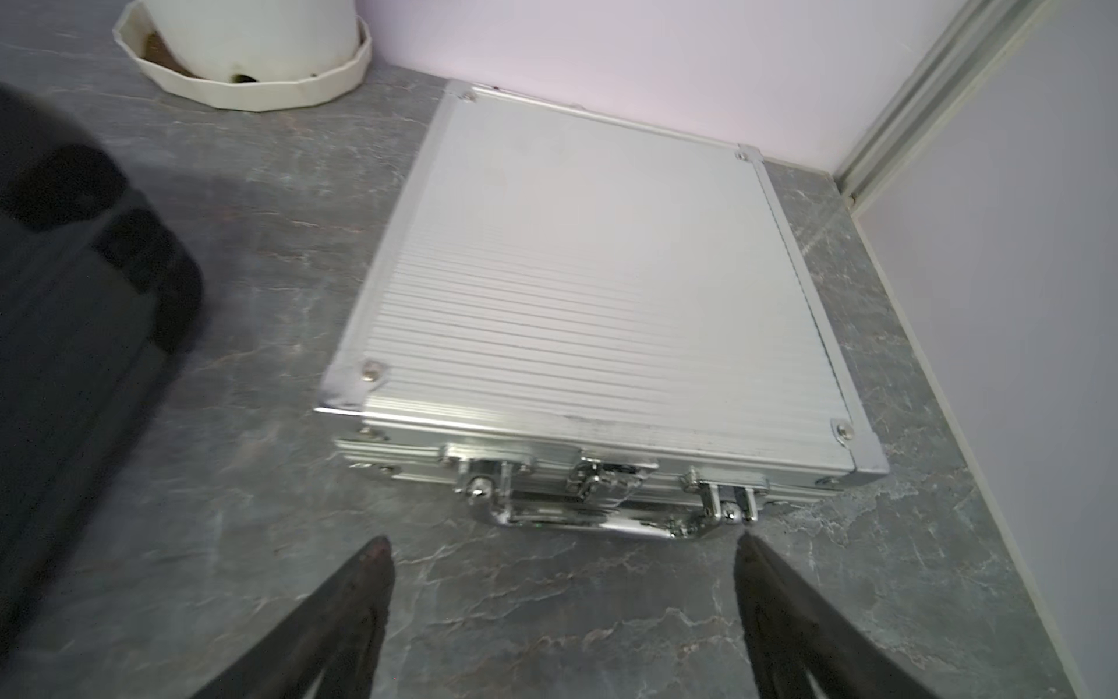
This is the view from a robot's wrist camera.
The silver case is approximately 20.6 cm in width.
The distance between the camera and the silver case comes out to 15.0 cm.
